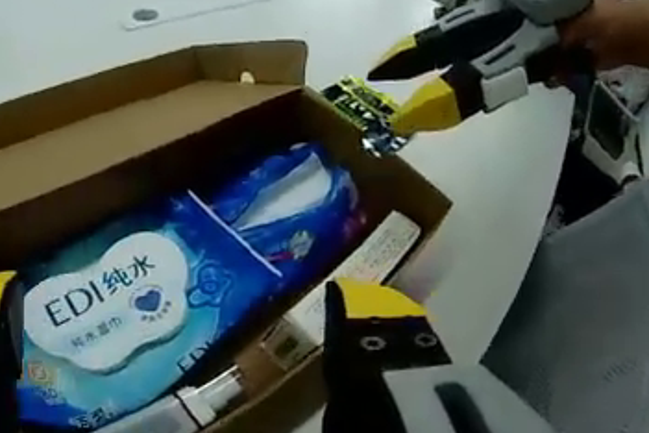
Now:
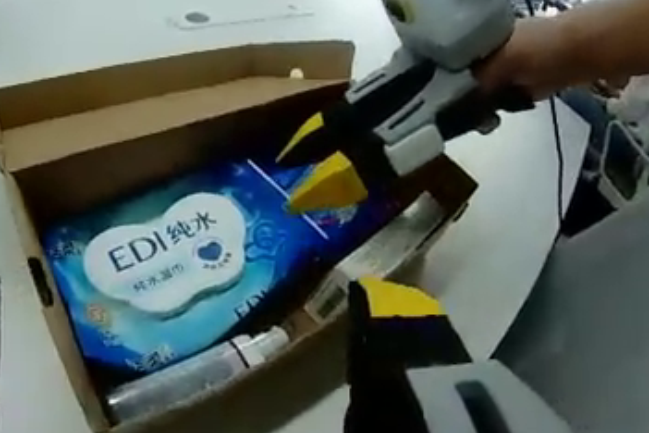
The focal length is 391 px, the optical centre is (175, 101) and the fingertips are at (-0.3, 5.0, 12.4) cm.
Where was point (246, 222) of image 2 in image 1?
[190, 264]
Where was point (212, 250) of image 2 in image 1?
[150, 299]
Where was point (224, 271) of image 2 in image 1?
[164, 322]
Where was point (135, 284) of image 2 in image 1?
[73, 339]
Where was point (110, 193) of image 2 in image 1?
[44, 239]
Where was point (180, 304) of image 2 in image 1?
[120, 359]
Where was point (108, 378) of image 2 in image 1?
out of view
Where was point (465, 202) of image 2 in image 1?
[439, 221]
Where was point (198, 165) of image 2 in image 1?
[136, 201]
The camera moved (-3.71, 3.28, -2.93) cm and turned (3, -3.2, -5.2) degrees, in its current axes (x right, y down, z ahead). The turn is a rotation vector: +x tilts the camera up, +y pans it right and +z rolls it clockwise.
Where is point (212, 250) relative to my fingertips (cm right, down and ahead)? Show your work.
Same point in image 1: (150, 299)
Lens distortion: too large to triangulate
Depth ≈ 23.6 cm
Right of the camera ≈ 2.3 cm
Down from the camera ≈ 9.5 cm
Offset = (right, down, depth) - fingertips = (2.3, 9.5, 23.6) - (-0.3, 5.0, 12.4) = (2.6, 4.5, 11.2) cm
Between the fingers? no
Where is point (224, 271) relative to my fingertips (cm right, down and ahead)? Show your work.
Same point in image 1: (164, 322)
Lens distortion: too large to triangulate
Depth ≈ 22.4 cm
Right of the camera ≈ 3.0 cm
Down from the camera ≈ 10.5 cm
Offset = (right, down, depth) - fingertips = (3.0, 10.5, 22.4) - (-0.3, 5.0, 12.4) = (3.3, 5.5, 10.0) cm
Between the fingers? no
